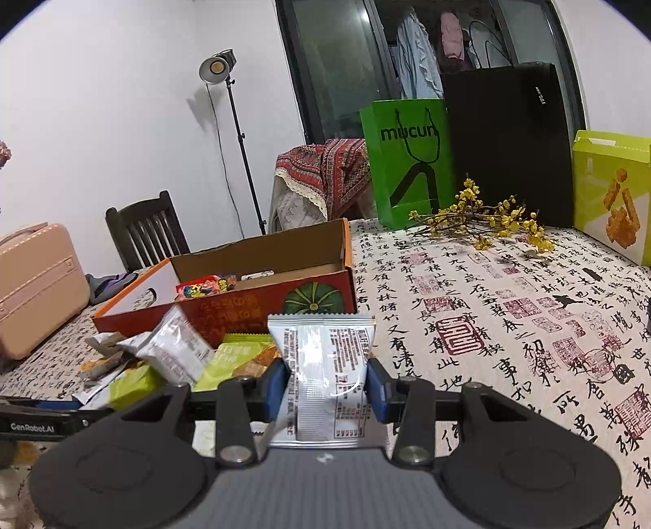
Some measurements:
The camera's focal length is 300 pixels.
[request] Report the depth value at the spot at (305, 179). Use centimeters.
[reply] about 120.2 cm
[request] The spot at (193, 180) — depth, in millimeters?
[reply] about 1519 mm
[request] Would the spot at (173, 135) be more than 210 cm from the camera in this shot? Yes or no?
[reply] no
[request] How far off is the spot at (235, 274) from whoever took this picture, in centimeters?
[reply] about 51.1 cm
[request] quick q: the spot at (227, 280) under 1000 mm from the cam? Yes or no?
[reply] yes
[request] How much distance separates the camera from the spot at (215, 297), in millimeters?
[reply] about 274 mm
